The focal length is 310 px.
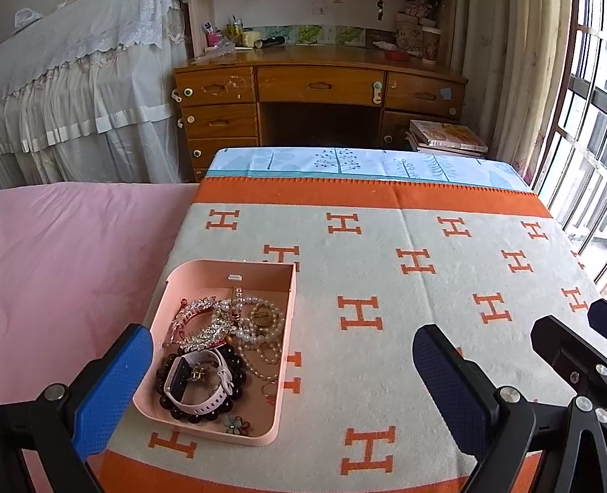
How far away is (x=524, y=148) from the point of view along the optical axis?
0.712 meters

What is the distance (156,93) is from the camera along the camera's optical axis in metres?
1.104

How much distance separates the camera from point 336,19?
1.287m

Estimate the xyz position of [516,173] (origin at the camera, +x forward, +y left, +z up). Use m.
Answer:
(0.578, -0.494, 0.163)

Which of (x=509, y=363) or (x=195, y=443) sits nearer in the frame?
(x=195, y=443)

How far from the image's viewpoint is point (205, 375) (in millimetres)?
268

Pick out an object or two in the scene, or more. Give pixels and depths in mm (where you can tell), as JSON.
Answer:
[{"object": "orange-and-cream blanket", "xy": [407, 301], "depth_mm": 344}, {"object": "dark bead bracelet", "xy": [237, 364]}, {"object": "pink sheet", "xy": [19, 281], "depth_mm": 491}, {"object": "small flower charm", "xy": [237, 425], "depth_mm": 229}, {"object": "pale-strapped watch", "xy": [196, 379], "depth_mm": 261}, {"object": "shallow pink tray", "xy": [231, 269], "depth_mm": 328}]

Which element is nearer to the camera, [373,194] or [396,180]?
[373,194]

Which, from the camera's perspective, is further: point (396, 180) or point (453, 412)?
point (396, 180)

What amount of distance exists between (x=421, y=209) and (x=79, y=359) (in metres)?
0.612

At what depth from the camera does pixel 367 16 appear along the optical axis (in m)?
1.258

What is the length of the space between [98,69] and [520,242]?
154.1cm

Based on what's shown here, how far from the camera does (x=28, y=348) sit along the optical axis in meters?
0.384

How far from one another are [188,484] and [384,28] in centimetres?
180.3

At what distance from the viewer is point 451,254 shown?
0.397 metres

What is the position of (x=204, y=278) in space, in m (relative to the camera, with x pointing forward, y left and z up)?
(0.339, 0.112, -0.037)

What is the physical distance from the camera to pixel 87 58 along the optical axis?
943 mm

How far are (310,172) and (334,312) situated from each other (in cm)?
28.9
